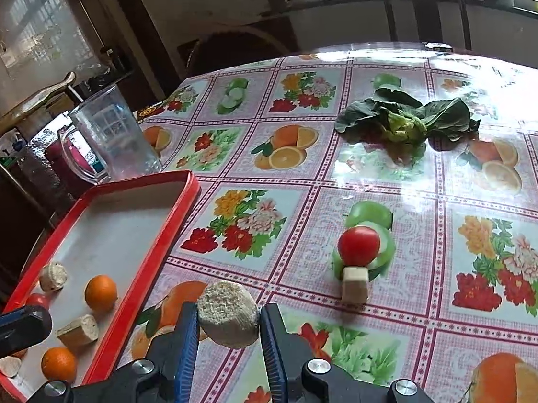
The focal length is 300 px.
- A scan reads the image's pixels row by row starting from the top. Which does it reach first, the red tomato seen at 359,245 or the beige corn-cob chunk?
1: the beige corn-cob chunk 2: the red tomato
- 2: the red tomato
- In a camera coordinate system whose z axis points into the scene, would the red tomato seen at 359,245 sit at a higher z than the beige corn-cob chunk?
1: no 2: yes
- 2: yes
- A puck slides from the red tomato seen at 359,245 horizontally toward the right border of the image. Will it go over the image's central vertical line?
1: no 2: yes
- 1: no
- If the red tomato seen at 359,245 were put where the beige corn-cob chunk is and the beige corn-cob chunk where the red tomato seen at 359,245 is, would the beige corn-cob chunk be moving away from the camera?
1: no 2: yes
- 2: yes
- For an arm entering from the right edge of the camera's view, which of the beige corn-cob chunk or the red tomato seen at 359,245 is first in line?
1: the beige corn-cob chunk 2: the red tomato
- 2: the red tomato
